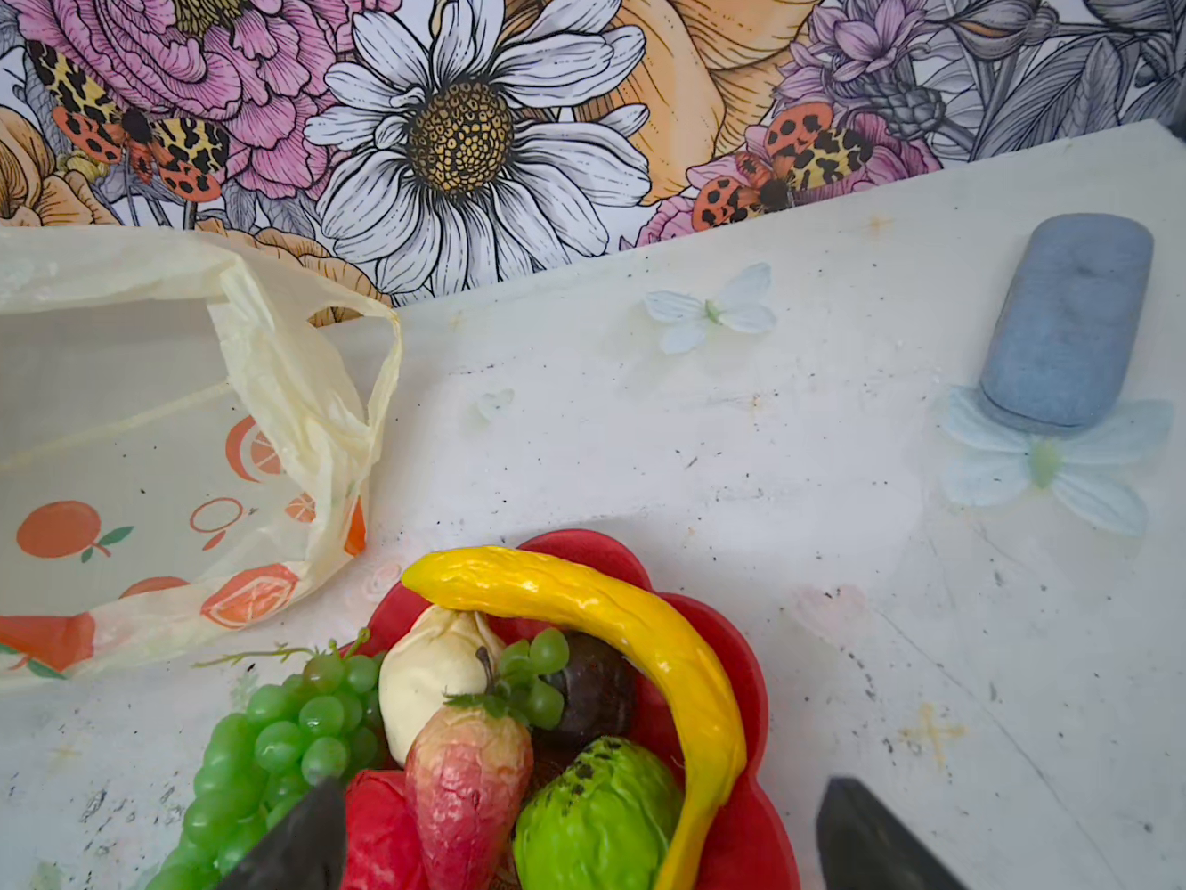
Checking the blue-grey case against the pink fruit at 467,764, the one with less depth is the pink fruit.
The width across the pink fruit at 467,764 works out to four centimetres.
